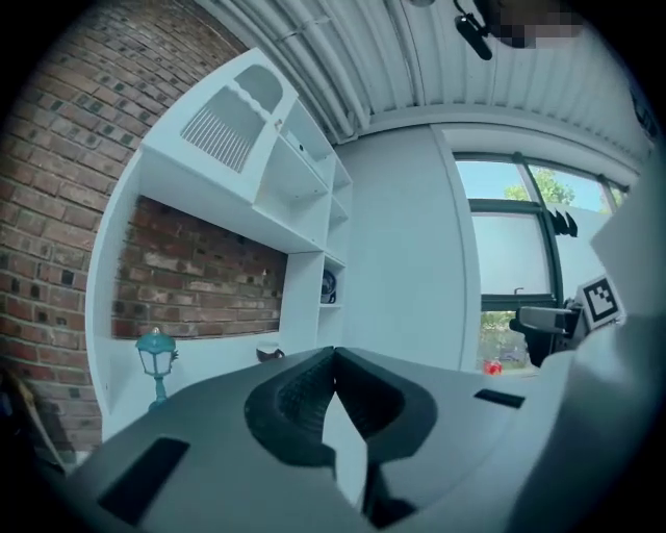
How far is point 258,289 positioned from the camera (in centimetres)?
78.9

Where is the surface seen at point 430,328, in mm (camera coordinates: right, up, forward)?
(587, -375, 851)

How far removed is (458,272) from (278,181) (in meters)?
1.193

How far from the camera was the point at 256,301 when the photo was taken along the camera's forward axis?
2.535 ft

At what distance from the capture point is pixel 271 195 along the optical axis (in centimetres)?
75.2

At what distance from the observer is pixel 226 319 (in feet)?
2.012

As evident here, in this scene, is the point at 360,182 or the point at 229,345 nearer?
the point at 229,345

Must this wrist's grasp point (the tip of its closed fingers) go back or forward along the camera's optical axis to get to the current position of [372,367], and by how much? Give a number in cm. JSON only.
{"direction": "back", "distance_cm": 3.5}

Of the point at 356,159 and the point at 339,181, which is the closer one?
the point at 339,181

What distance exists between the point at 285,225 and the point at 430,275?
90.7 cm

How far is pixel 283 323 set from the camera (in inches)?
30.92

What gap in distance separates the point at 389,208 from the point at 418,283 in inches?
24.18

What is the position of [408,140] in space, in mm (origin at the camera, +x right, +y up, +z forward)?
(738, 1298, 1243)

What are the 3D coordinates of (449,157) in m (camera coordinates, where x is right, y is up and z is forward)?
(1.000, 0.974, 1.033)

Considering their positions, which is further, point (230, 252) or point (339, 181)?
point (339, 181)

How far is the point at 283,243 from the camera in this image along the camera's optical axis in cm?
69.5

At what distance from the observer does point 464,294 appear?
0.814m

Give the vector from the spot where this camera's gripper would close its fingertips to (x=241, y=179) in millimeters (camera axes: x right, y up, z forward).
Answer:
(-256, 289, 239)

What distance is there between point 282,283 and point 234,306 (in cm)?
34.1

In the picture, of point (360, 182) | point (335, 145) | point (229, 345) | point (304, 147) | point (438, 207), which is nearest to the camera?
point (229, 345)

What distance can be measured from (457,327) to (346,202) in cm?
114.0

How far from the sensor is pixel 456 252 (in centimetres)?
88.9

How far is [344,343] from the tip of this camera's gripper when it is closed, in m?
1.028

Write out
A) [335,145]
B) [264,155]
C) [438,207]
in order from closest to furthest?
[264,155] < [438,207] < [335,145]

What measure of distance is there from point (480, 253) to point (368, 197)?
109.7 cm

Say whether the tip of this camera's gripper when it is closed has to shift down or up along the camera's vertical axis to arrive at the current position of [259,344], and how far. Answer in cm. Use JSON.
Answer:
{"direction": "down", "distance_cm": 27.1}

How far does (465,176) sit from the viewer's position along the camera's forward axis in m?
1.245
